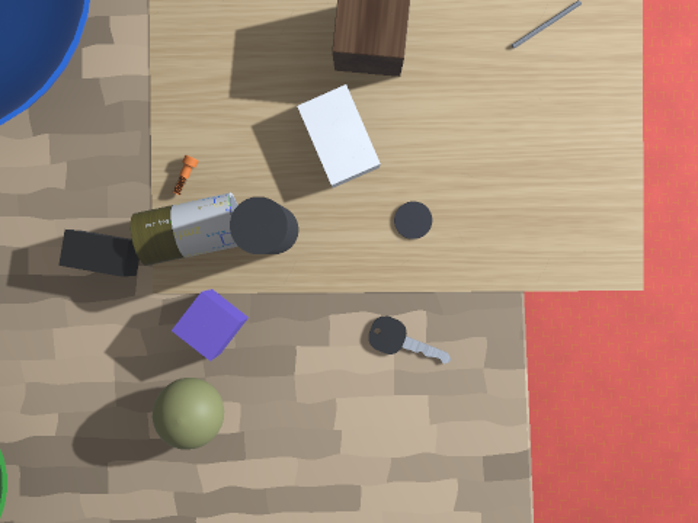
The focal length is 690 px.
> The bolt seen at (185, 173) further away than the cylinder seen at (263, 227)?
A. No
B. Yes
B
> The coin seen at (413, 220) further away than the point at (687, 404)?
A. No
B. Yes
A
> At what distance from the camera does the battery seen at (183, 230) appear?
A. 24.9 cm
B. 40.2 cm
B
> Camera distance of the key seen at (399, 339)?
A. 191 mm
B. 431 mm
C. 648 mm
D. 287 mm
B
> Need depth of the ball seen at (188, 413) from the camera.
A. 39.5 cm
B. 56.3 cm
A
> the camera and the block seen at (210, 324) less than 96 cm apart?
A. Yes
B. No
A
